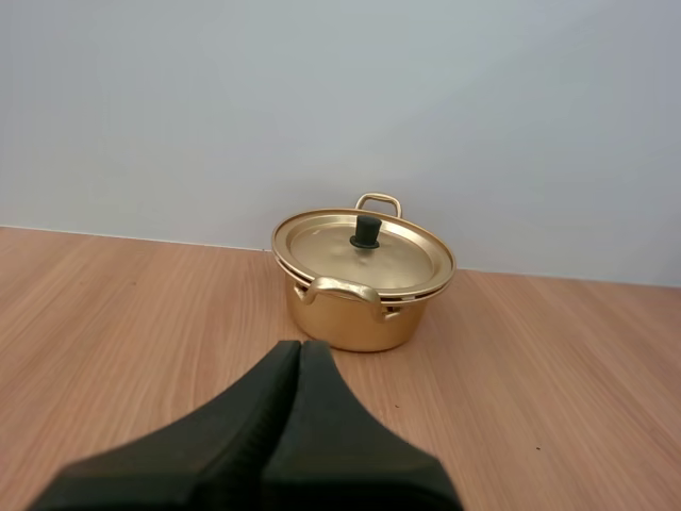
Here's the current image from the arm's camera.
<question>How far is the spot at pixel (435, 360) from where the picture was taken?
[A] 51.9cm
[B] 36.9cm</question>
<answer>[B] 36.9cm</answer>
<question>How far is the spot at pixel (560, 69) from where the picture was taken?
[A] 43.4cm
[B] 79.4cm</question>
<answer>[A] 43.4cm</answer>
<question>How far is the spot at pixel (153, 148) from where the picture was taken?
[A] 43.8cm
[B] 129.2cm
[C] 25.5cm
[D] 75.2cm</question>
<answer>[A] 43.8cm</answer>
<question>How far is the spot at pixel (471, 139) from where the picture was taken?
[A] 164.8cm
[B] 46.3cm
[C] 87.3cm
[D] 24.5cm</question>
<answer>[B] 46.3cm</answer>
